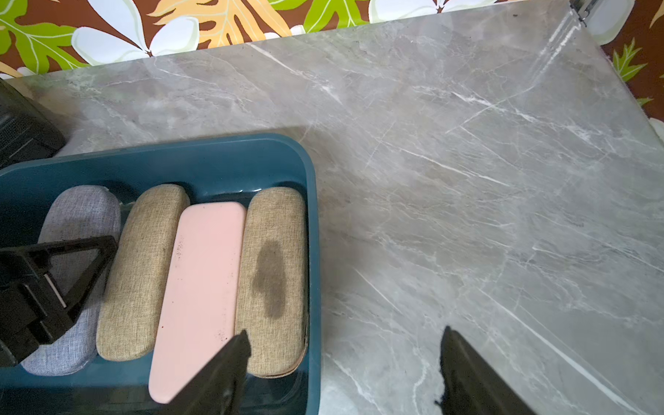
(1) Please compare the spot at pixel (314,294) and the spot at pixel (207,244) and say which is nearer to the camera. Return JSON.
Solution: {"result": "spot at pixel (314,294)"}
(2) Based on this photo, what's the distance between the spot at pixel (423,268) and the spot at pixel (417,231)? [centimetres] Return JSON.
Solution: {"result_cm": 3.7}
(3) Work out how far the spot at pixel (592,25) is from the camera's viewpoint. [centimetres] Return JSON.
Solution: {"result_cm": 39.3}
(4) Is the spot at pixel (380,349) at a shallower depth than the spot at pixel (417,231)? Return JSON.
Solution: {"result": true}
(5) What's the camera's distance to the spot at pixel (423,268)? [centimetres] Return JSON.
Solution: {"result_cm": 24.8}
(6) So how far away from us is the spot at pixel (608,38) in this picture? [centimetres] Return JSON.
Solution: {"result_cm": 37.3}
